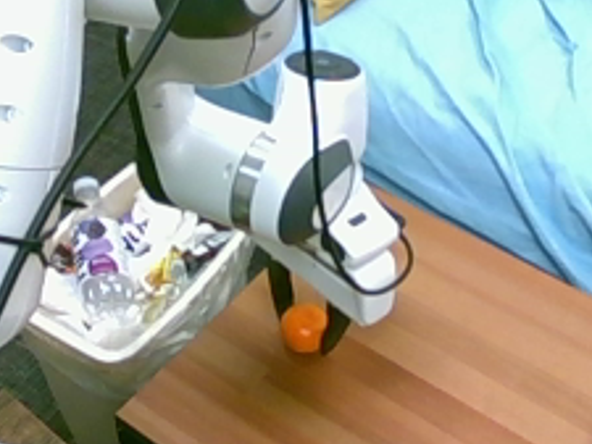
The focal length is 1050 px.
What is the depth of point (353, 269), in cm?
98.5
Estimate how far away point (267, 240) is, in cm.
110.1
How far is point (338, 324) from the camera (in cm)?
108.0
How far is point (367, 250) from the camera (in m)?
0.975
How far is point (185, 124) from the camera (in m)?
0.851
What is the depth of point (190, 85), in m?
0.759
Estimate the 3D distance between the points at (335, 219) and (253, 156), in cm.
8.9
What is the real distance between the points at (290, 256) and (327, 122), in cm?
22.2
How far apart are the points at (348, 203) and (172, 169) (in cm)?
15.7
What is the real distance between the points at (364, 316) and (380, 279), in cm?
4.2
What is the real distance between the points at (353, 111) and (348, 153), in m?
0.046
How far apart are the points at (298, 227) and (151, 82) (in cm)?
17.7
